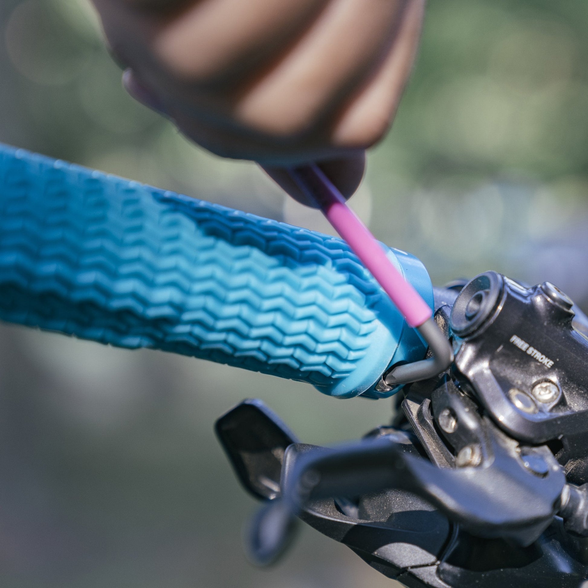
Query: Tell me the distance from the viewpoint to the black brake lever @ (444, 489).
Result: around 18.8 centimeters
